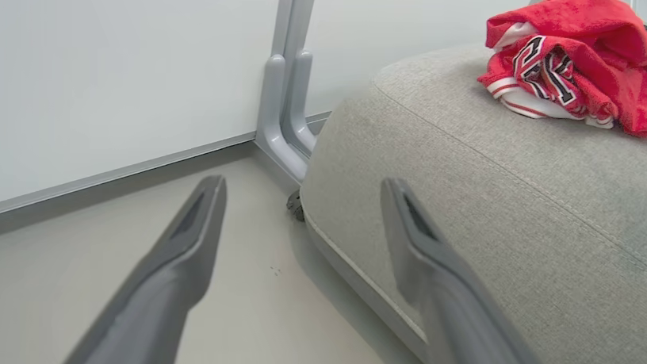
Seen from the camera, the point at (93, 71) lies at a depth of 47 centimeters.
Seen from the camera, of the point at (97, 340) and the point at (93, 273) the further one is the point at (93, 273).
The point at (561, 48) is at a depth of 37 centimeters.
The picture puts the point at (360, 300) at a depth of 61 centimeters.
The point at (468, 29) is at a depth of 109 centimeters.
